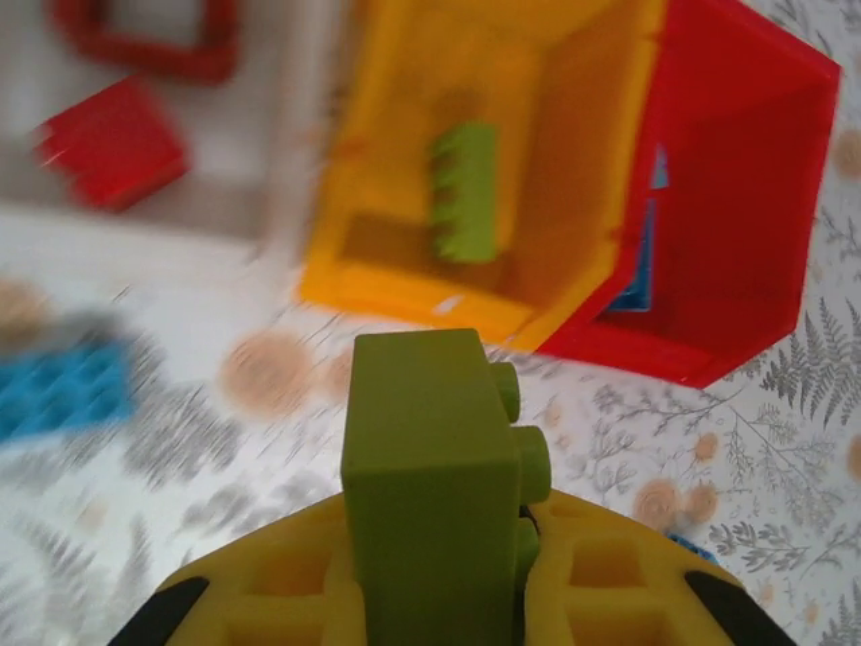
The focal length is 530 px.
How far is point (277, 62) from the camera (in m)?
0.239
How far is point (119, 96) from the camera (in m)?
0.188
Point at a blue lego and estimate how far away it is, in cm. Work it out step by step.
Position in the image: (70, 389)
Edges: (56, 351), (68, 428)
Apparent span = √((68 − 56)² + (428 − 351)²) = 78 px
Real span ≈ 3.0 cm
Distance from the camera = focal length × real span / apparent span = 530 × 3.0 / 78 = 20.4 cm
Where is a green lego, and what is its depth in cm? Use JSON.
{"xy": [440, 471], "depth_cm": 5.7}
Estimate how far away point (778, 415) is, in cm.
38.0
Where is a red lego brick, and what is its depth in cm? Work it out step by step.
Position in the image: (117, 148)
Edges: (69, 174), (166, 117)
Apparent span = √((166 − 69)² + (174 − 117)²) = 113 px
Real span ≈ 4.0 cm
Distance from the camera = focal length × real span / apparent span = 530 × 4.0 / 113 = 18.8 cm
